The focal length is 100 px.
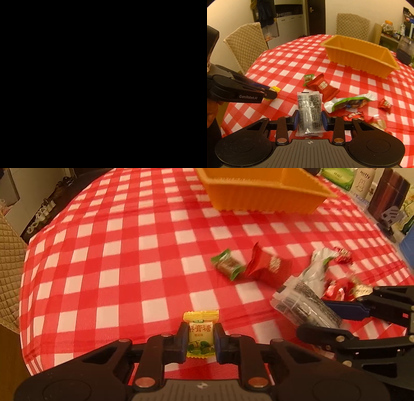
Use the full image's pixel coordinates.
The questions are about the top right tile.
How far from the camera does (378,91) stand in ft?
0.743

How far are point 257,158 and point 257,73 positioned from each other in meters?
0.340

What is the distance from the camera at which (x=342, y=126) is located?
0.245 ft

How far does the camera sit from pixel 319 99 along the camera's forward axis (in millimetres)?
148

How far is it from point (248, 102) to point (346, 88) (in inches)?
8.78

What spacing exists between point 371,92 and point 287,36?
2.611 meters

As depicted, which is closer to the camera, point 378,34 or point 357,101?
point 357,101

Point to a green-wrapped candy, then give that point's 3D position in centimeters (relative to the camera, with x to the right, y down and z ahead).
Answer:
[308,78], at (-0.4, -2.8, 25.5)

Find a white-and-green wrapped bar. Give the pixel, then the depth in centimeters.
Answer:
(349,103), 17.8 centimeters

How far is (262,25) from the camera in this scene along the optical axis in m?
1.642

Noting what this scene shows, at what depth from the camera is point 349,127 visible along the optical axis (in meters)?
0.083

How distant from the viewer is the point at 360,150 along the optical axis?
0.142ft

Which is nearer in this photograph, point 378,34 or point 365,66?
point 365,66

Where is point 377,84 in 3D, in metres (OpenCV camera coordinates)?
(0.203, -0.013, 0.243)

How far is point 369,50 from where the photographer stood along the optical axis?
1.187ft

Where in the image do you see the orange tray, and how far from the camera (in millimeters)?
(362,56), 244 millimeters

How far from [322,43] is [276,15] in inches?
93.68

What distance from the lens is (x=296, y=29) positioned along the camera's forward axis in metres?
2.454

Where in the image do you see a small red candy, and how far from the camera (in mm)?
[385, 104], 178 mm

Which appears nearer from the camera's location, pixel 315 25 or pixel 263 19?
pixel 263 19

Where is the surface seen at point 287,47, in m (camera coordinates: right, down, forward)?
(-0.122, -0.222, 0.469)

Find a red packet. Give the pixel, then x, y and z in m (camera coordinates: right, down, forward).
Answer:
(323, 88), at (0.029, -0.003, 0.214)
